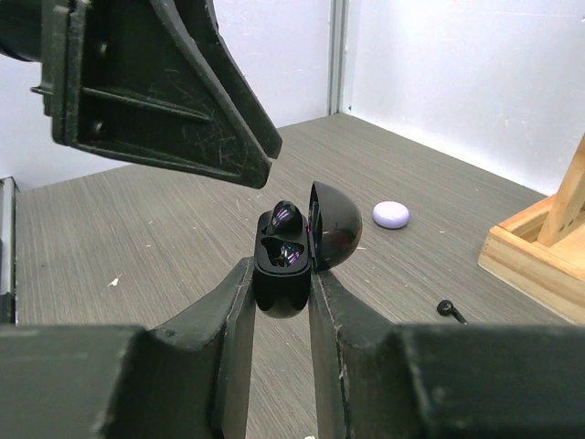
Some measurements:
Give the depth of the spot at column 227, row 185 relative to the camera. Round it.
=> 0.60 meters
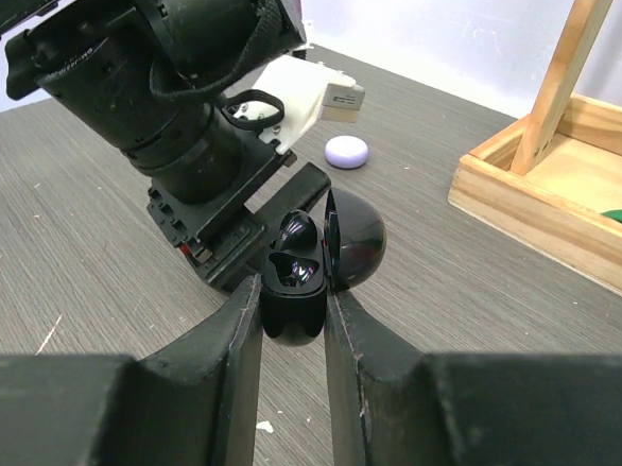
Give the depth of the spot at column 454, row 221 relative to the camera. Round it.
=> 0.40 meters
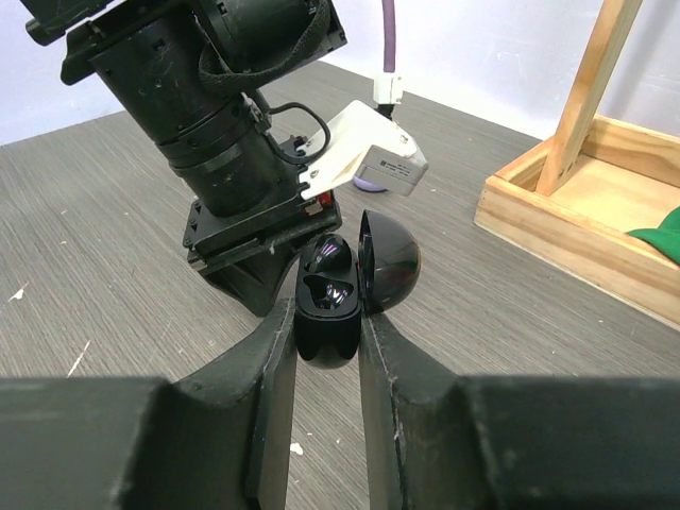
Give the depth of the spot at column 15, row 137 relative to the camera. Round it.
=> 0.61 meters
